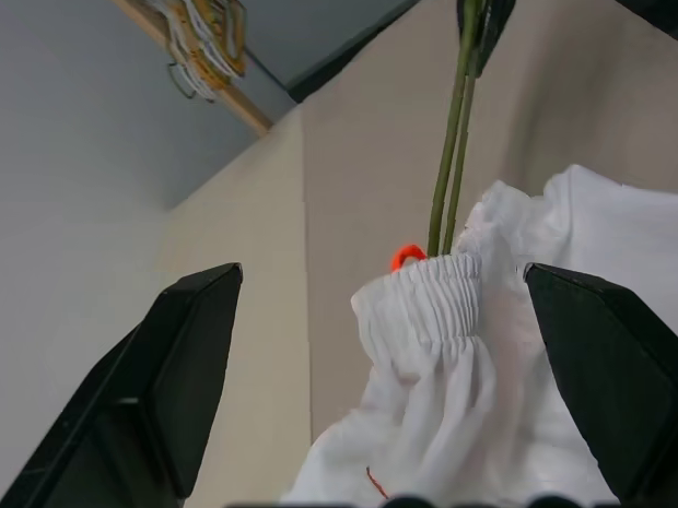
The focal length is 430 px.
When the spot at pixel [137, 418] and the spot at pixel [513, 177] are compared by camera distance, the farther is the spot at pixel [513, 177].
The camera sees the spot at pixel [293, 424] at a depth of thirty-eight centimetres.
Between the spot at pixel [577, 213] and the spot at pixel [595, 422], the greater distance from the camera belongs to the spot at pixel [577, 213].
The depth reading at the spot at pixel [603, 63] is thirty-seven centimetres.
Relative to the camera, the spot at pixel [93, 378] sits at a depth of six centimetres.
